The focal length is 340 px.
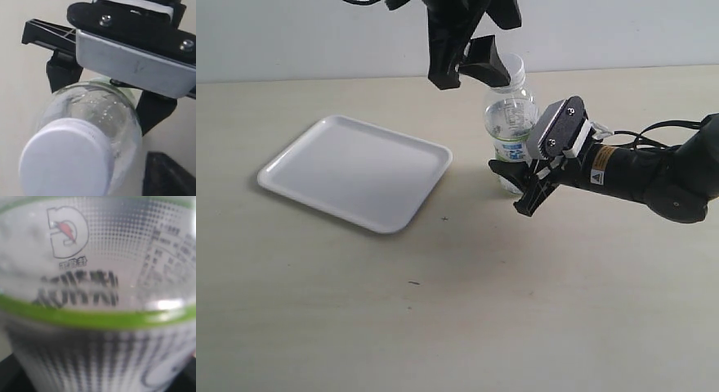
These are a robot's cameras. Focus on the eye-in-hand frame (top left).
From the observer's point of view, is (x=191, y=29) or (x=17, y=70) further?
(x=17, y=70)

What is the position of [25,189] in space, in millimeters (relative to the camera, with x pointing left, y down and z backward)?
(31, 39, -144)

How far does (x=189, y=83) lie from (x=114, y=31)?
4.8 centimetres

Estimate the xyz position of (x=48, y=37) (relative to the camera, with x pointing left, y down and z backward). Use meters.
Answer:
(0.040, -0.049, -0.270)

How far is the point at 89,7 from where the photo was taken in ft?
0.641

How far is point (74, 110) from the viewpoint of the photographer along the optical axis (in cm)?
17.8

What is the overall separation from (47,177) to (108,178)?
2.5 centimetres

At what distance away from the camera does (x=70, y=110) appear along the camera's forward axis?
0.584 ft

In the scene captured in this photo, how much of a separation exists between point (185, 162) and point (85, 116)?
0.203m

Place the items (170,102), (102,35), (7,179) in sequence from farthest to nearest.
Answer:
(7,179), (170,102), (102,35)

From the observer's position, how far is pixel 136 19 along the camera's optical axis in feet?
0.625

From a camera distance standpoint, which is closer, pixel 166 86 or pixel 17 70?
pixel 166 86

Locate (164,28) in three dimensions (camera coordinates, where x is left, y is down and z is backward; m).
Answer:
(-0.036, -0.038, -0.189)

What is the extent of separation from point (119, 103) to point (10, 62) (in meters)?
0.258

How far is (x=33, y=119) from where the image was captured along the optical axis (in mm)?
407

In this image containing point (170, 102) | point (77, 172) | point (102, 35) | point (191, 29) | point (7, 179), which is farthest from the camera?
point (7, 179)

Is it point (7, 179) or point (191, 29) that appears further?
point (7, 179)

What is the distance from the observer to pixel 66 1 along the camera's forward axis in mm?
398

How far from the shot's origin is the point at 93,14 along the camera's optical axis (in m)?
0.191

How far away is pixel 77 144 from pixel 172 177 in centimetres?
4.8

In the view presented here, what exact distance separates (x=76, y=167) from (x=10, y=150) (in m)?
0.300

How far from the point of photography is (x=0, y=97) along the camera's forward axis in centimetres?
42.6

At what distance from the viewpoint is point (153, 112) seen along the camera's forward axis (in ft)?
0.864
